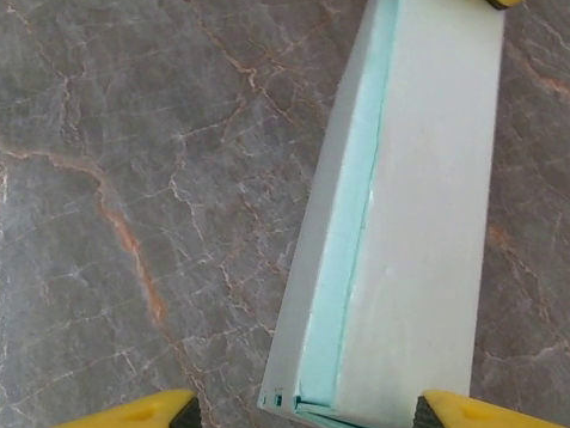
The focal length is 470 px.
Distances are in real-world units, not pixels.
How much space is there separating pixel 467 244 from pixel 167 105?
0.166 m

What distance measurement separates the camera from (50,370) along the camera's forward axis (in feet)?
0.608

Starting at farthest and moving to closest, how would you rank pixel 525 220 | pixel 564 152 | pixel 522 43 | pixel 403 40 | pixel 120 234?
pixel 522 43 → pixel 564 152 → pixel 525 220 → pixel 120 234 → pixel 403 40

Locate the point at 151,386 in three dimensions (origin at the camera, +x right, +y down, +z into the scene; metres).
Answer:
(-0.054, 0.070, 0.188)

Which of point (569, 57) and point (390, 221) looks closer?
point (390, 221)

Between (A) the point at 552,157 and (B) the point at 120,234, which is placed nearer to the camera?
(B) the point at 120,234

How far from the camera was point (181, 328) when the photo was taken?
0.198m

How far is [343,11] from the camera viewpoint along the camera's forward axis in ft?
0.903

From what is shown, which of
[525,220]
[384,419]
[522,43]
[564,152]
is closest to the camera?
[384,419]

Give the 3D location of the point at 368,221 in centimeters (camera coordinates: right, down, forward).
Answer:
(2.2, 0.2, 12.1)

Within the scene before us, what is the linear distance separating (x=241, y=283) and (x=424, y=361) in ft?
0.354

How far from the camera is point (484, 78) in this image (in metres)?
0.141

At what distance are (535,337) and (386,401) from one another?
0.477 ft

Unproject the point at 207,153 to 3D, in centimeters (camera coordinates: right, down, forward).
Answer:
(-3.7, -2.9, 23.0)

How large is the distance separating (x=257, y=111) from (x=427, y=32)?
12.1 cm

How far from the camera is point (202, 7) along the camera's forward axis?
0.262 m

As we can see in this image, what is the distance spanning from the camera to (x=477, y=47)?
0.141 m

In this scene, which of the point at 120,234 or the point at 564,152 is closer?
the point at 120,234

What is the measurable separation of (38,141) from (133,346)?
105 mm

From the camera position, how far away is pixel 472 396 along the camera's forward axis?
0.203 meters

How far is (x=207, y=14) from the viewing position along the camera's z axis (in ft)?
0.854

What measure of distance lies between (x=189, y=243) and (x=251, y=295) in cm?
3.7

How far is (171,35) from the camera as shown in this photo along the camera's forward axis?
0.252 m
